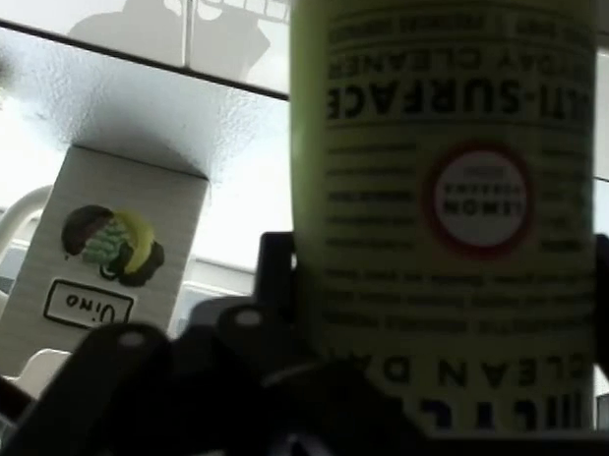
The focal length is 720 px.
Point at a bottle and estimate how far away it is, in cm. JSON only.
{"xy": [446, 81], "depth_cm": 13.0}
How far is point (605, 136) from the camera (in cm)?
41.4
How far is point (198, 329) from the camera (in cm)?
12.5
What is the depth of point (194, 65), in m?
0.429
